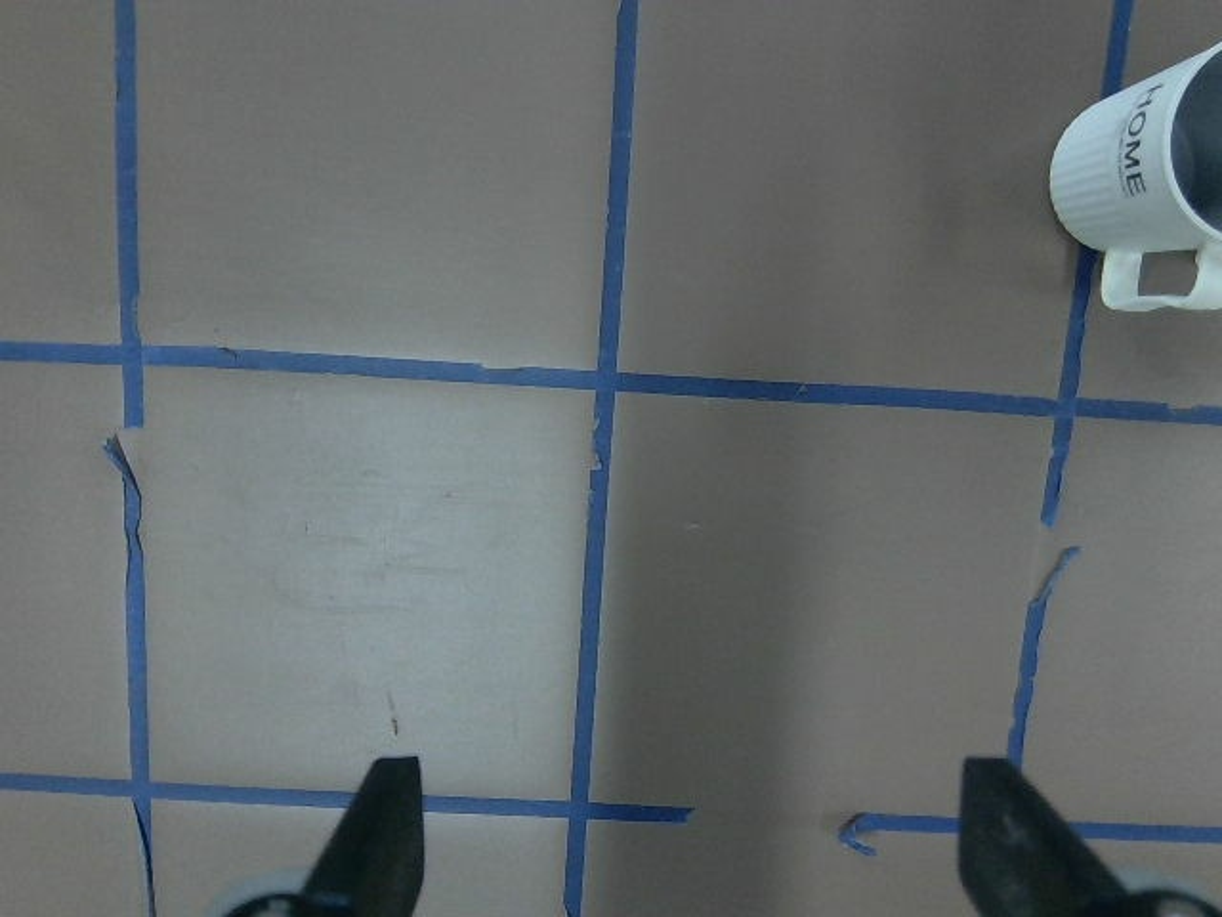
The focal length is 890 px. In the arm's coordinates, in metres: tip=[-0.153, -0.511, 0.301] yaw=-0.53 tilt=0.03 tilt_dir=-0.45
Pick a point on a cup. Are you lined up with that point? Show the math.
Cup: pixel (1135, 180)
Where the gripper would land: (627, 507)
Error right in the picture ~ 0.214 m
Error up in the picture ~ 0.147 m
Picture right, in the arm's axes = (cos(yaw), sin(yaw)) = (cos(-0.53), sin(-0.53)) = (0.863, -0.506)
Picture up, in the arm's axes = (-sin(yaw), cos(yaw)) = (0.506, 0.863)
Move = error right * picture right + error up * picture up = 0.214 * (0.863, -0.506) + 0.147 * (0.506, 0.863) = (0.259, 0.019) m
New position = tip + move = (-0.153, -0.511) + (0.259, 0.019) = (0.106, -0.492) m
Distance to move = sqrt(0.259**2 + 0.019**2) = 0.260 m
Lined up (within 0.02 m)? 0.260 >= 0.02, so no
